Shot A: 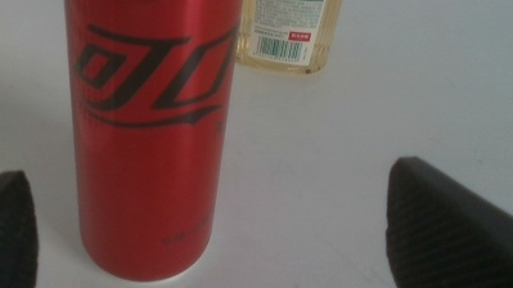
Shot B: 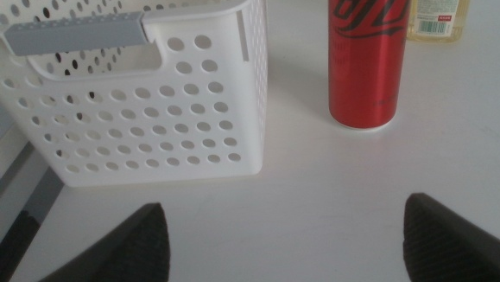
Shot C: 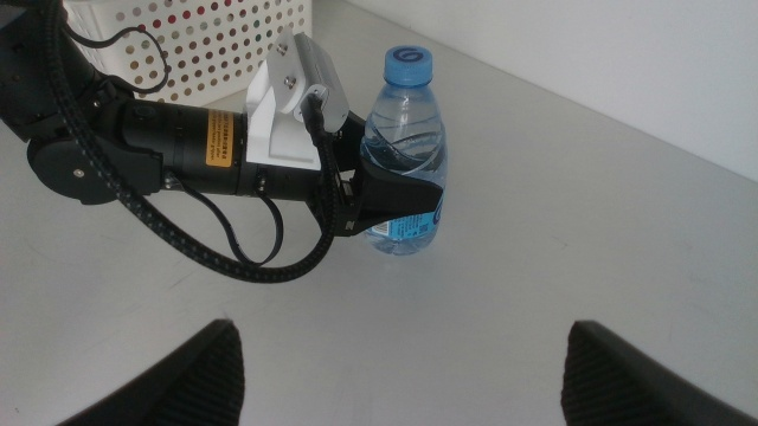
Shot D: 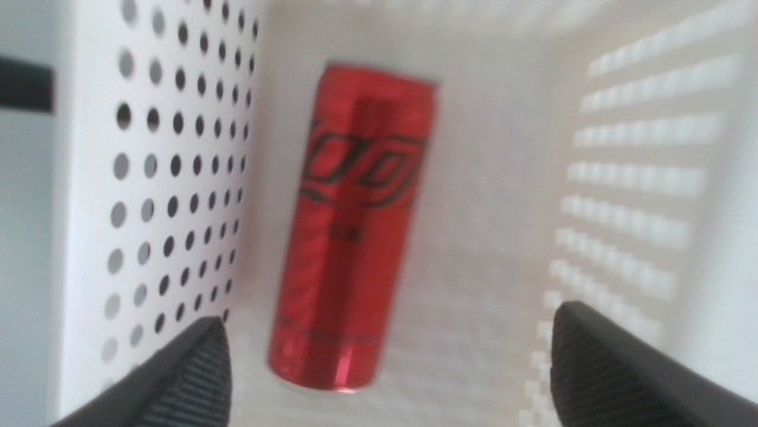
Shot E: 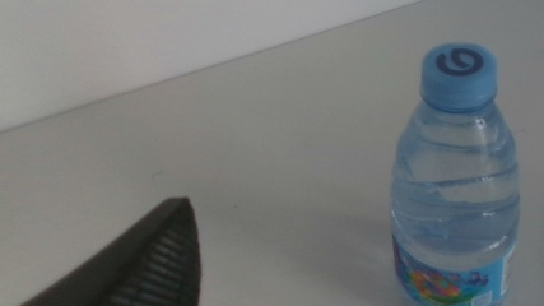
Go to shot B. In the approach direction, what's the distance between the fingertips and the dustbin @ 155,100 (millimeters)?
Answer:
The dustbin @ 155,100: 135 millimeters.
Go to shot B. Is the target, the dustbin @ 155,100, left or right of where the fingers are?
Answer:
That's left.
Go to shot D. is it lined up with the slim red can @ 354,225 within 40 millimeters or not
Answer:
Yes.
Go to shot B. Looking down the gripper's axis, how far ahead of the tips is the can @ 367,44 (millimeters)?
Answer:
169 millimeters ahead.
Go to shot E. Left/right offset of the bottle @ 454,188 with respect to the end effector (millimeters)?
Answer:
39 millimeters right or so.
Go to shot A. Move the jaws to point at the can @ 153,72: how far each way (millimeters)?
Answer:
Go 15 millimeters left and 8 millimeters up.
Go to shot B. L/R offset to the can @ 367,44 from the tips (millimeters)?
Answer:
58 millimeters right.
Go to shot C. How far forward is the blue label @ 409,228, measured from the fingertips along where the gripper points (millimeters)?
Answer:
It's 300 millimeters.
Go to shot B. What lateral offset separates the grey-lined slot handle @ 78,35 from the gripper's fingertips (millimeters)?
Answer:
108 millimeters left or so.
